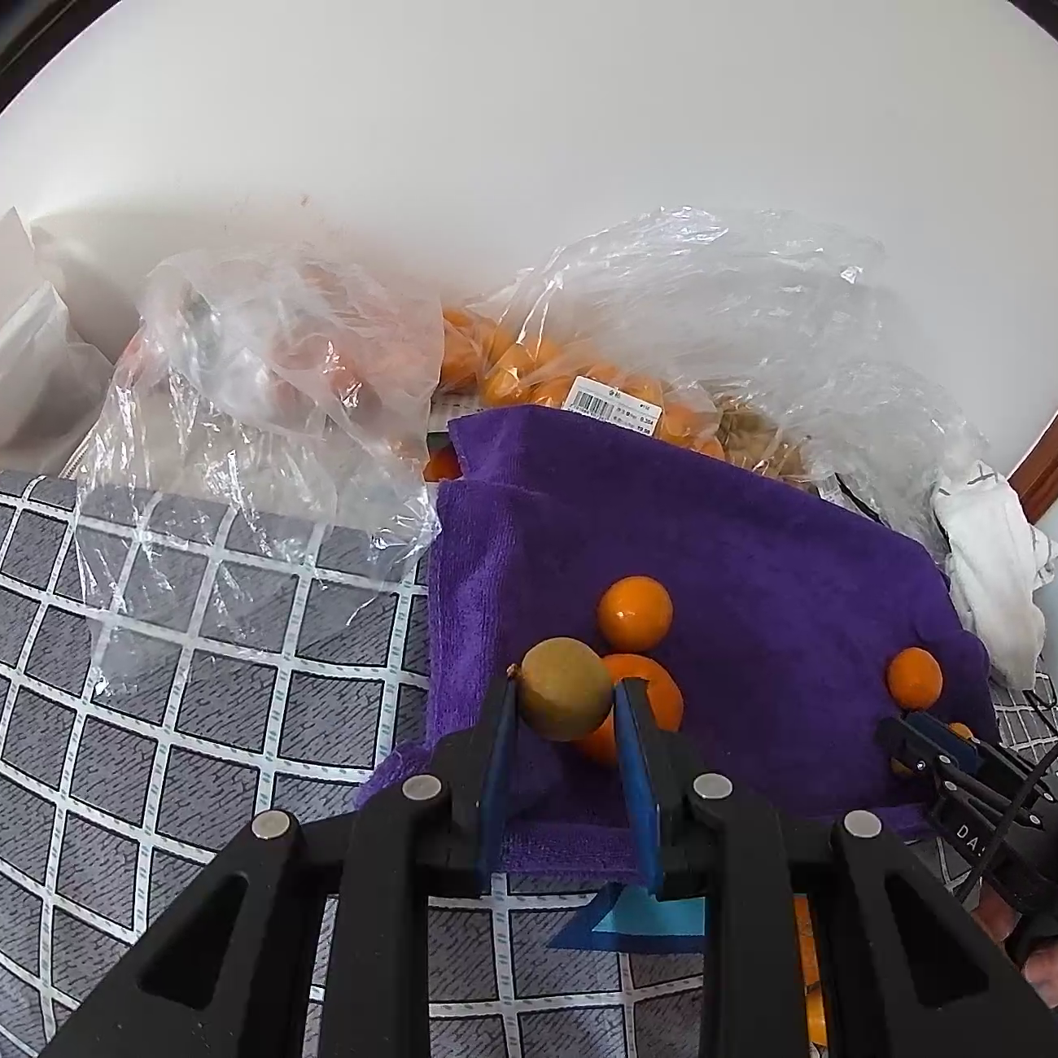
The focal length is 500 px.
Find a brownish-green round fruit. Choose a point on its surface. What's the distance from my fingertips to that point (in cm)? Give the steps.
Where the fingertips would meet: pixel (563, 695), depth ≈ 13.1 cm
Brownish-green round fruit: pixel (565, 684), depth ≈ 11.4 cm
Ahead = object depth - fingertip depth = 11.4 - 13.1 = -1.7 cm
Right of the fingertips ≈ 0.0 cm
Down from the fingertips ≈ -0.7 cm
Straight-line distance = √(ahead² + right² + down²) = √((-1.7)² + 0.0² + (-0.7)²) = 1.8 cm
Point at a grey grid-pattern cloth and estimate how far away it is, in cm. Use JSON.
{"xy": [176, 769], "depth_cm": 12.4}
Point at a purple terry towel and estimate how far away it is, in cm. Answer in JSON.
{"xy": [796, 596], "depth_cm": 27.9}
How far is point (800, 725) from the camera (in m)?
0.220
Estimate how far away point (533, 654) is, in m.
0.121
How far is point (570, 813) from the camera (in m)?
0.147
